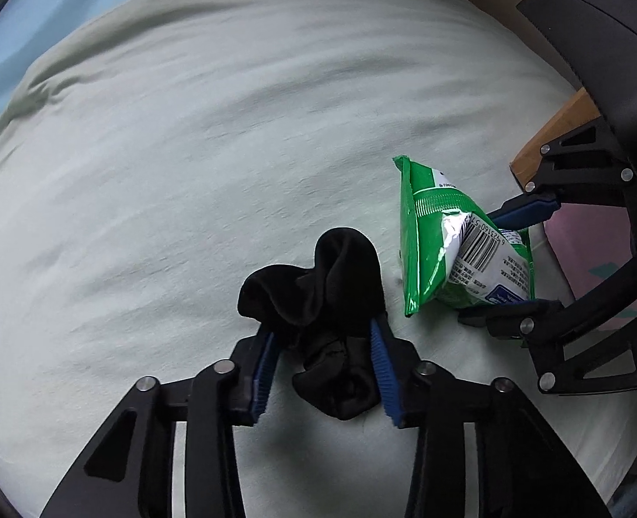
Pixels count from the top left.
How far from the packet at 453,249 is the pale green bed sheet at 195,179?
My estimate is 13.3 cm.
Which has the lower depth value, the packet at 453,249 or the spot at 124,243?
The closer one is the packet at 453,249.
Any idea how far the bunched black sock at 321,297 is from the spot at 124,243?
That's roughly 11.1 cm.
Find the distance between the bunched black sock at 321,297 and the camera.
Depth: 10.8 cm.
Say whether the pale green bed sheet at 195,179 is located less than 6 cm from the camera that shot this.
No.
